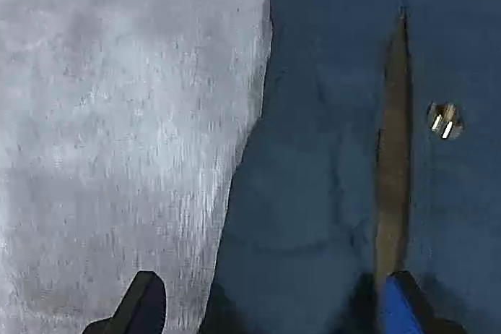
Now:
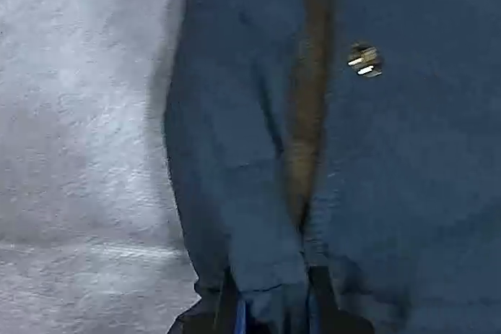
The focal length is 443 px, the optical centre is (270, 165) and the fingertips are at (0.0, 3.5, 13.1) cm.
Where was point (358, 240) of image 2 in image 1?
[453, 301]
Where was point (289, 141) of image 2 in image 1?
[377, 212]
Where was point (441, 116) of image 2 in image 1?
out of view
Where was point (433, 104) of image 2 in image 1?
out of view
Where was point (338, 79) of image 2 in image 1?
[421, 142]
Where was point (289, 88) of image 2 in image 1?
[374, 158]
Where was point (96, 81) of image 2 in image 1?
[190, 164]
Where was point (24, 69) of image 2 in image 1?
[121, 156]
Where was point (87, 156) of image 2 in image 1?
[188, 236]
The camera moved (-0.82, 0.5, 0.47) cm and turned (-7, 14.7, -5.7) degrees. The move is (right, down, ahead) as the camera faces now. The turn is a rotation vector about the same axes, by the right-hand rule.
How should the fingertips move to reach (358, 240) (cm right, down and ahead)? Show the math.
In image 1: (453, 301)
Lens distortion: too large to triangulate
Depth ≈ 13.3 cm
Right of the camera = (x − centre x) × depth / focal length = (358 − 270) × 13.3 / 443 = 2.6 cm
Down from the camera = (y − centre y) × depth / focal length = (240 − 165) × 13.3 / 443 = 2.3 cm
Offset = (right, down, depth) − fingertips = (2.6, 2.3, 13.3) − (0.0, 3.5, 13.1) = (2.6, -1.2, 0.2) cm
Between the fingers? maybe
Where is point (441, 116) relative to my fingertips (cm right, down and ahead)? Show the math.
In image 1: out of view, so can't triangulate
Depth ≈ 16.6 cm
Right of the camera ≈ 6.8 cm
Down from the camera ≈ -2.0 cm
Offset = (right, down, depth) − fingertips = (6.8, -2.0, 16.6) − (0.0, 3.5, 13.1) = (6.8, -5.5, 3.5) cm
Between the fingers? no
